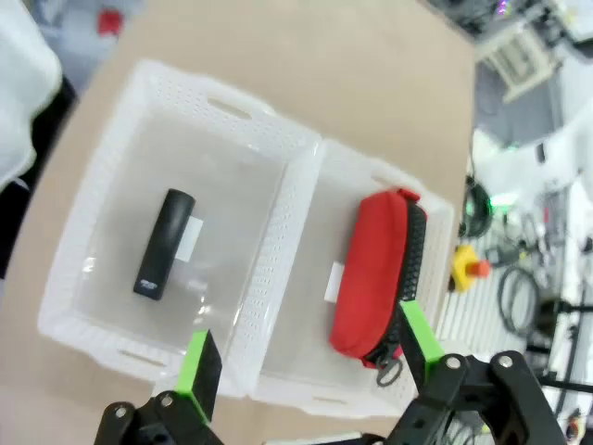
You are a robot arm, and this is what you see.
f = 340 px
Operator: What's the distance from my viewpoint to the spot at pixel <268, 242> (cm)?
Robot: 38 cm
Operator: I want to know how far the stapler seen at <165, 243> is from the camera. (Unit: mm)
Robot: 320 mm
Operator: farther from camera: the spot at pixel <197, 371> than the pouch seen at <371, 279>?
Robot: no
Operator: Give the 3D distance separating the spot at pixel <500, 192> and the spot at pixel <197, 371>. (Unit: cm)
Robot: 78 cm
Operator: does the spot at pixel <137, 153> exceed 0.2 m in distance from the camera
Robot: yes
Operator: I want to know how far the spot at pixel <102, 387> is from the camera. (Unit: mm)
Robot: 306 mm
